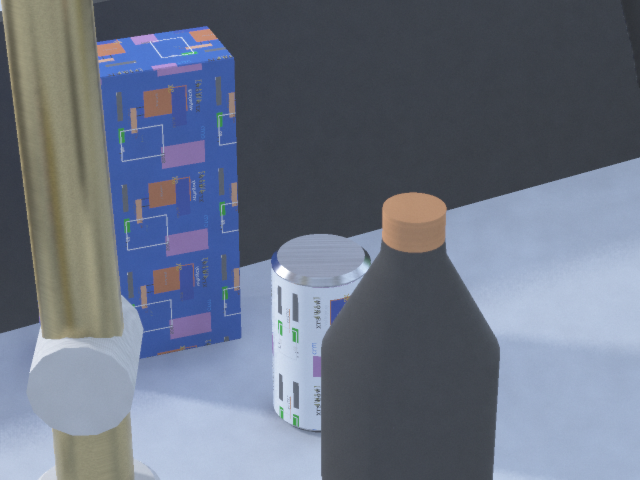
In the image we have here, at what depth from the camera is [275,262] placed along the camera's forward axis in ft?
3.870

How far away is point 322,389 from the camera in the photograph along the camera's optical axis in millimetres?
887

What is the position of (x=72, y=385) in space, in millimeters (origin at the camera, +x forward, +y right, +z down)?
(1031, -142, 83)

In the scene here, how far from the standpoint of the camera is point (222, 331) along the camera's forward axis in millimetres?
1312

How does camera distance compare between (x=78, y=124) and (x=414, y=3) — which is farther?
(x=414, y=3)

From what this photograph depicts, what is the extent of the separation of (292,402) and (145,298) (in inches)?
5.56

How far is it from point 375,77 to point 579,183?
0.645 feet

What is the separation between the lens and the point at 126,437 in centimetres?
107.9

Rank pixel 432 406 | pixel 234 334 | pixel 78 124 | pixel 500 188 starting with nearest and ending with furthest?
pixel 432 406 → pixel 78 124 → pixel 234 334 → pixel 500 188

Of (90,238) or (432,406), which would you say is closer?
(432,406)

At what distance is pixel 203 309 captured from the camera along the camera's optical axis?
4.256 feet

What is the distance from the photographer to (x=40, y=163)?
0.974m

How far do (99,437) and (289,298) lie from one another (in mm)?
173

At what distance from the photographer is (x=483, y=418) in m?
0.872

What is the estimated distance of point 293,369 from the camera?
3.924 feet

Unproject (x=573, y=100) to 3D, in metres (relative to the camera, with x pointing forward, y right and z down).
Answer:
(1.654, 0.233, -0.128)

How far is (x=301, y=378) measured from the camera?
1.196m

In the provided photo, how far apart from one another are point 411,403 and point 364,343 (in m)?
0.036

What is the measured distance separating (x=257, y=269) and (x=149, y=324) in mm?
148

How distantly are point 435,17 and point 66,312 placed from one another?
0.614 meters

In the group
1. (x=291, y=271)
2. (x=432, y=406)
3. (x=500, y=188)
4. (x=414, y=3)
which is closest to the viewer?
(x=432, y=406)

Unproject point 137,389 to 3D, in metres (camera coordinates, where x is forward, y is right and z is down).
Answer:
(1.265, -0.128, 0.105)
